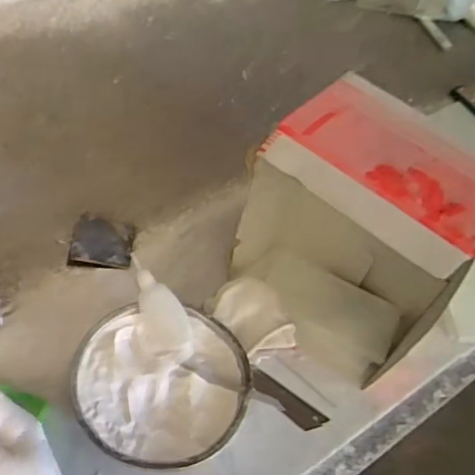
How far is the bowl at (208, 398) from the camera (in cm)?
55.3
